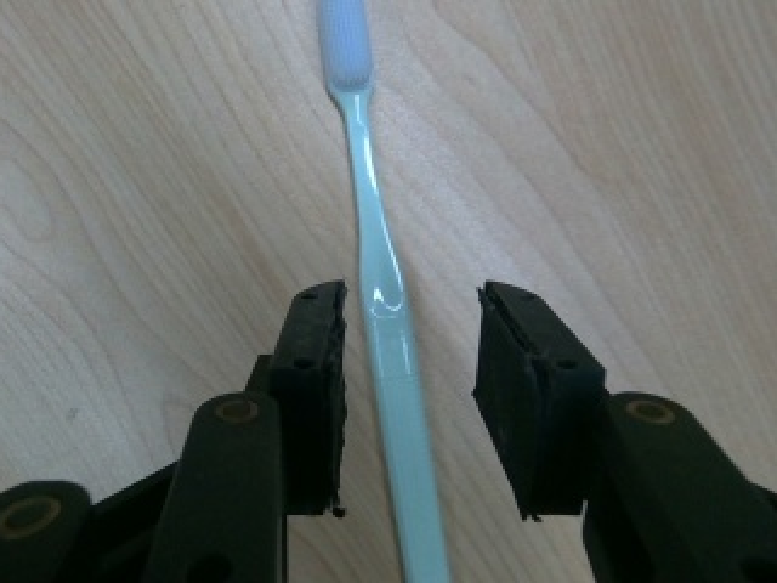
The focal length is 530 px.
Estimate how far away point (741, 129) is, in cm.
14.5
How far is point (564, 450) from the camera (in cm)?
7.1
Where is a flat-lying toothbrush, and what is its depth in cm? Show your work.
Location: (380, 292)
Edge pixels: (361, 294), (405, 288)
Apparent size = √((405 - 361)² + (294 - 288)²) = 44 px
Real size ≈ 1.2 cm
Depth = focal length · real size / apparent size = 530 · 1.2 / 44 = 14.5 cm
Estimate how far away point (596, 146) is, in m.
0.14
